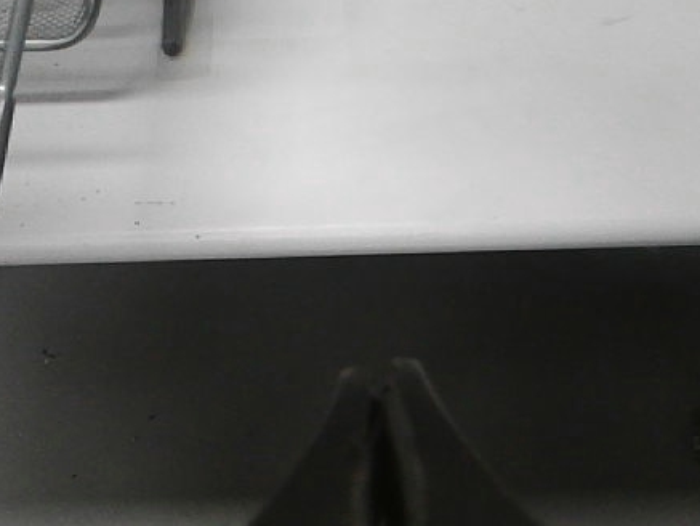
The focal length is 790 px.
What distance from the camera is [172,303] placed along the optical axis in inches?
45.69

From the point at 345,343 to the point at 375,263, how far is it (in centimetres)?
14.4

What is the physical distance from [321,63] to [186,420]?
82.9cm

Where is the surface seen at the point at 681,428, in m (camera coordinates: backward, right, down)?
(-1.089, 0.453, 0.225)

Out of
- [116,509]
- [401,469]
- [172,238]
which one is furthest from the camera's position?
[116,509]

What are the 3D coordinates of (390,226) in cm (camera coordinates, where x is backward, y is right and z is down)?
(-39.2, 2.0, -1.8)

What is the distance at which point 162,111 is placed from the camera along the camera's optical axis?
42.6 cm

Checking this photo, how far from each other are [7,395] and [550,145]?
103.2 cm

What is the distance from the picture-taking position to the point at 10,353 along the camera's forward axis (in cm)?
121.7

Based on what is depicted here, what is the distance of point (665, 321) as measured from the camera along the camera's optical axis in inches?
44.92

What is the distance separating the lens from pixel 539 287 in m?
1.171

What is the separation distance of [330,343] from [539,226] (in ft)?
2.649

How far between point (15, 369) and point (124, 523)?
288 millimetres

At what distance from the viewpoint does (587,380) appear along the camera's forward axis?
1123 millimetres

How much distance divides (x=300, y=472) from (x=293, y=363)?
109.3 cm

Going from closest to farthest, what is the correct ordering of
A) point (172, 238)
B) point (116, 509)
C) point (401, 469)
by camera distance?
point (401, 469)
point (172, 238)
point (116, 509)

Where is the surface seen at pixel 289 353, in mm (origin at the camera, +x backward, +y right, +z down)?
(-1173, -89, 132)

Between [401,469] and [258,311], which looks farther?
[258,311]

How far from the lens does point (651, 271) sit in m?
1.163

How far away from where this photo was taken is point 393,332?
116.9 centimetres

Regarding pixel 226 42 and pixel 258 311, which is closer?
pixel 226 42

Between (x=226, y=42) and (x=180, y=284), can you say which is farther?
(x=180, y=284)

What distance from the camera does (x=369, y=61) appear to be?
1.404 ft
